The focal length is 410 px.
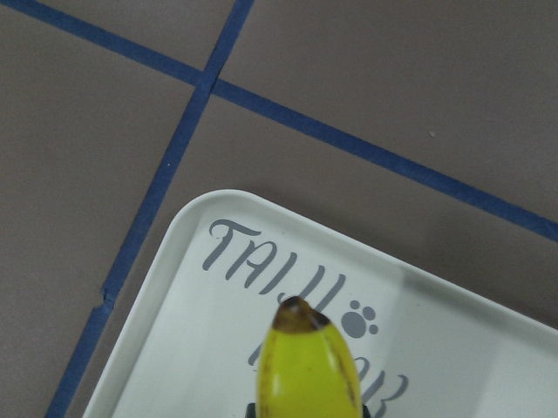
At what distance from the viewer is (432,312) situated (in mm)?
215

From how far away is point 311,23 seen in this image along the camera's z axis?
232mm

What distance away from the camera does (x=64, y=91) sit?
9.19 inches

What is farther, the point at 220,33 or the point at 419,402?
the point at 220,33

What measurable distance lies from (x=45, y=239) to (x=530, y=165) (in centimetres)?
27.2

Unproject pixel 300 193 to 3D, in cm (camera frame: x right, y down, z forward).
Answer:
(1.2, -1.0, 22.4)

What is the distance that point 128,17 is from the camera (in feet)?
0.78

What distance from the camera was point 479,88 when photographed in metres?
0.23

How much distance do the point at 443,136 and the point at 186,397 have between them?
199mm

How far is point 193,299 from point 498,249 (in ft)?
0.55

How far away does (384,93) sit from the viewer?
0.23 metres

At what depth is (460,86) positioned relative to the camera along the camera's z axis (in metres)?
0.23

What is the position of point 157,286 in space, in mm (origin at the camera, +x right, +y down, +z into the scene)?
(-65, 40, 217)

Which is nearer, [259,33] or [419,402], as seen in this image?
[419,402]

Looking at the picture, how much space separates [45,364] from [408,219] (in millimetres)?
214

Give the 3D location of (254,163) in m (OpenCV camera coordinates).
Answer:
(-0.014, -0.027, 0.227)

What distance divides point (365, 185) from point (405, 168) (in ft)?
0.08

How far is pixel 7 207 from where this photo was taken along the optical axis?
0.23m

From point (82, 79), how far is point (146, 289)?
0.418ft

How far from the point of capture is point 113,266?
0.22 metres
